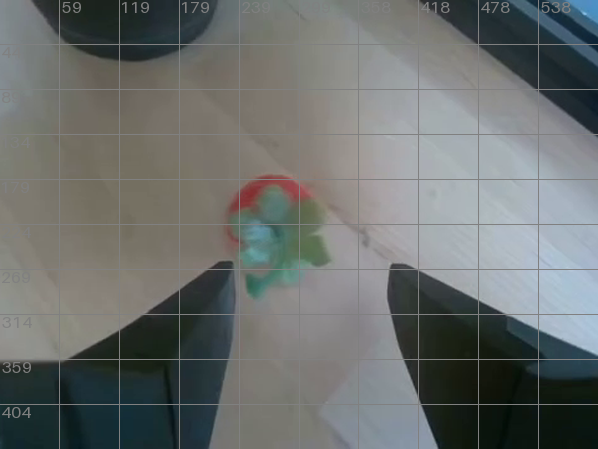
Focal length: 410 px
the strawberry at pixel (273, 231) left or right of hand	left
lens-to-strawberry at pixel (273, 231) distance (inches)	5
